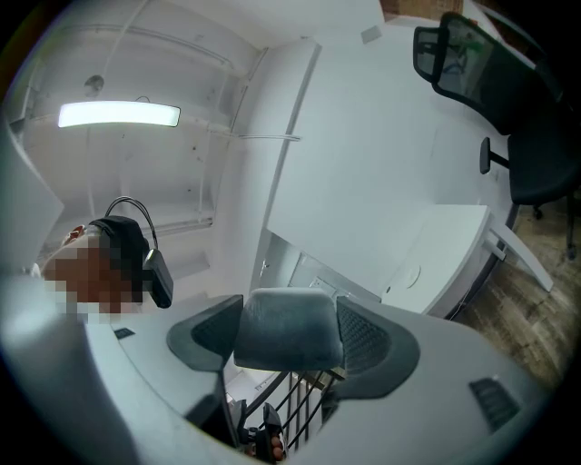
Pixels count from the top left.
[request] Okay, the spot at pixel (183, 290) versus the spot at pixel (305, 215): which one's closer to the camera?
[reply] spot at pixel (305, 215)
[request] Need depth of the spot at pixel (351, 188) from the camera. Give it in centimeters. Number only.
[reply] 103.1
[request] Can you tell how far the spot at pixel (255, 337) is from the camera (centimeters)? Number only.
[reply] 7.4
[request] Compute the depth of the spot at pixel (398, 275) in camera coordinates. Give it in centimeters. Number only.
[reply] 84.1
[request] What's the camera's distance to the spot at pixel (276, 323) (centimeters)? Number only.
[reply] 7.7
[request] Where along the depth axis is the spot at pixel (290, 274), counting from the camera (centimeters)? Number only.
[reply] 441.1
